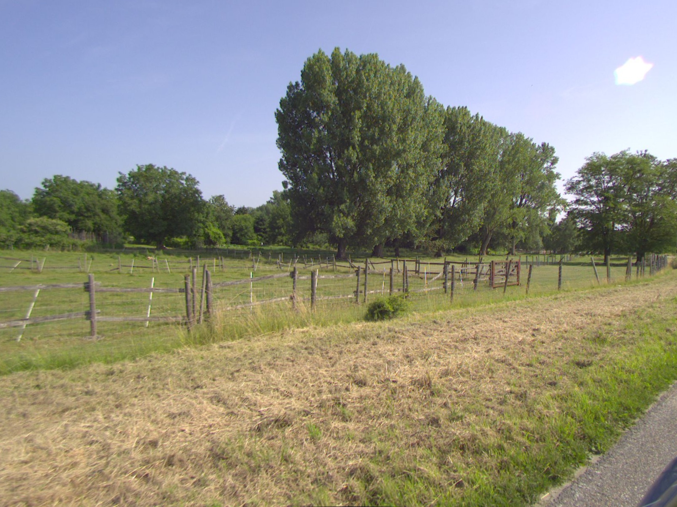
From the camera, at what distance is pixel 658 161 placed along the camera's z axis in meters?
69.3

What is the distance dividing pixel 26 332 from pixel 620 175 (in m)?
81.7

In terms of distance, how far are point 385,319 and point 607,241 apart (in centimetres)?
7369

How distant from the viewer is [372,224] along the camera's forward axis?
6135cm

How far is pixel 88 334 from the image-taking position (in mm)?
10215

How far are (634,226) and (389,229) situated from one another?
38.2 metres

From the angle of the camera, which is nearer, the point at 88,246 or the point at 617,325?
the point at 617,325

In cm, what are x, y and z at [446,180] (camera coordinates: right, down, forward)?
(2062, -1335, 7904)

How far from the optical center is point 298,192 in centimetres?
6196

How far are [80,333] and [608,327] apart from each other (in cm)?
1141

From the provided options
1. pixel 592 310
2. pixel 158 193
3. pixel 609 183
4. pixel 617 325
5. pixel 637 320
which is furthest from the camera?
pixel 158 193

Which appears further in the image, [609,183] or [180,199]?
[180,199]

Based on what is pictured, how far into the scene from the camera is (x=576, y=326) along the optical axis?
8067 mm

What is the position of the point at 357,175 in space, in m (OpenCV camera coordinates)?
(2.69, -10.41, 57.69)

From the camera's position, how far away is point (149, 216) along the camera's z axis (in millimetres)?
75104

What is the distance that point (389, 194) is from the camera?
69.4 meters

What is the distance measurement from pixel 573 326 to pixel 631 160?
70.1 metres

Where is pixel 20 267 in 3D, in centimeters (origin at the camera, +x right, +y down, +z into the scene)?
(-2940, 125, 3995)

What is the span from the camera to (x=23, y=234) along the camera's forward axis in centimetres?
6119

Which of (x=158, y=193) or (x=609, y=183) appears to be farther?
(x=158, y=193)

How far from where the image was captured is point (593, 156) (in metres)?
66.8

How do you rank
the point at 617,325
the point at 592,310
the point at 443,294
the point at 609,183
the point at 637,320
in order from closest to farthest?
the point at 617,325, the point at 637,320, the point at 592,310, the point at 443,294, the point at 609,183

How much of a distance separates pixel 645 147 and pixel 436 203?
37.7 meters
